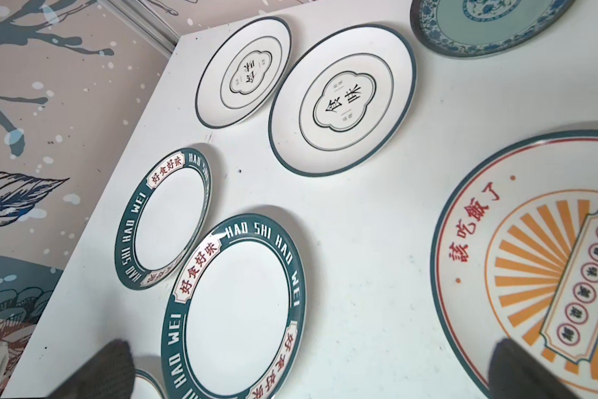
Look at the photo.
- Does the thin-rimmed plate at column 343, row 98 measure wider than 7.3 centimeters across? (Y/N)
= Y
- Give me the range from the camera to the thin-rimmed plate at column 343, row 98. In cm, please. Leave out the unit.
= 40.3
